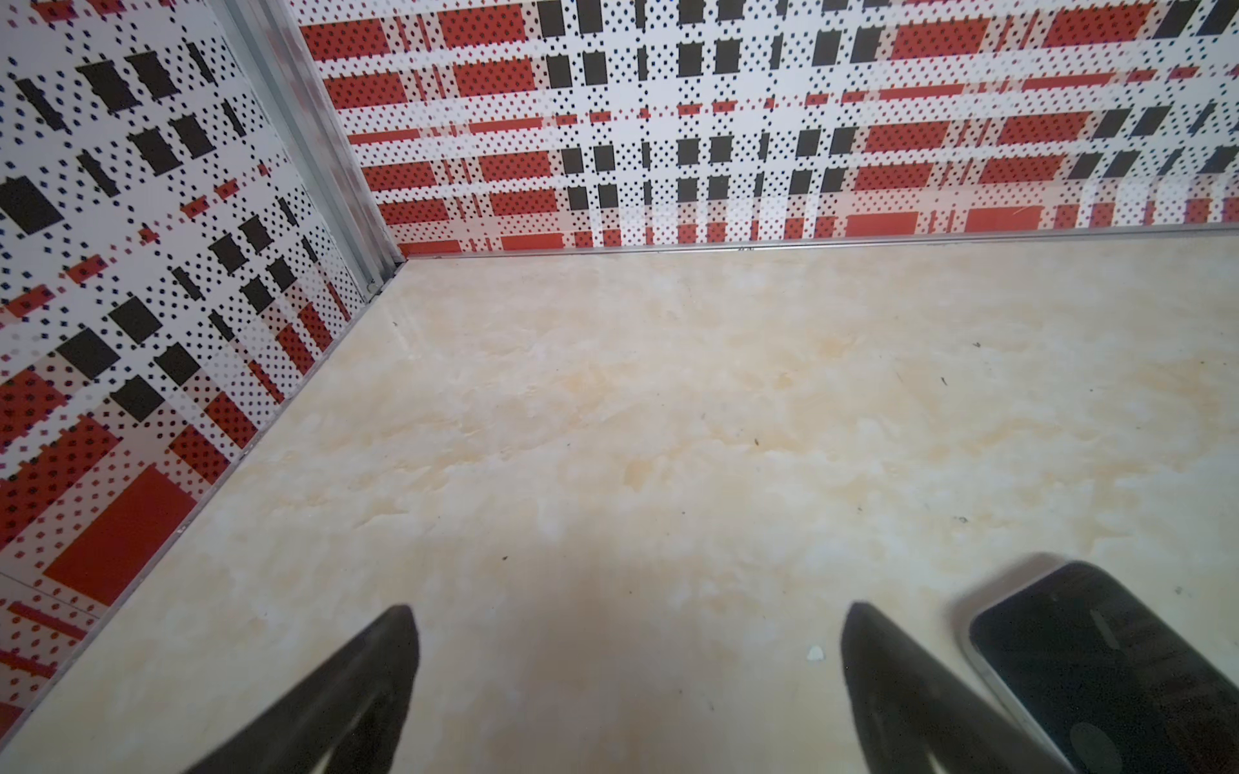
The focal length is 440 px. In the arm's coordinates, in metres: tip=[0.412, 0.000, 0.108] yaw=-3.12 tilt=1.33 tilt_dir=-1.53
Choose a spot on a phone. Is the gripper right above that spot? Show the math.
Phone: pixel (1103, 684)
Spot straight below the gripper: (649, 752)
Error right in the image: about 0.162 m
Error up in the image: about 0.011 m
Image right, in the arm's axes = (cos(yaw), sin(yaw)) = (cos(-3.12), sin(-3.12)) = (-1.000, -0.022)
Image up, in the arm's axes = (-sin(yaw), cos(yaw)) = (0.022, -1.000)
Move = error right * image right + error up * image up = 0.162 * (-1.000, -0.022) + 0.011 * (0.022, -1.000) = (-0.162, -0.015) m
Goal = tip + move = (0.412, 0.000) + (-0.162, -0.015) = (0.250, -0.015) m
Distance to move = sqrt((-0.162)^2 + (-0.015)^2) = 0.163 m
Lined up (within 0.02 m)? 0.163 >= 0.02, so no
